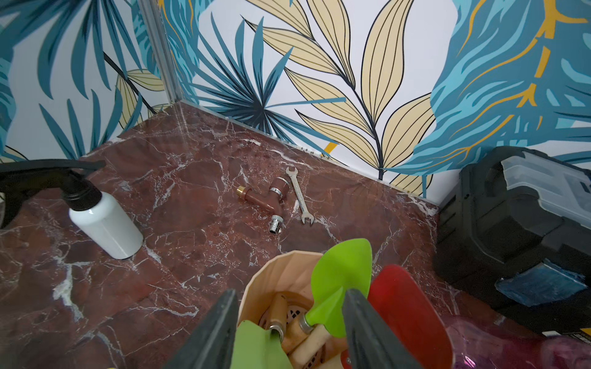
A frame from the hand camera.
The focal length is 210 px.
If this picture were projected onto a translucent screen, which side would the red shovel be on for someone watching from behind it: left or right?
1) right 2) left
2
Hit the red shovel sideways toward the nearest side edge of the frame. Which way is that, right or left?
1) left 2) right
2
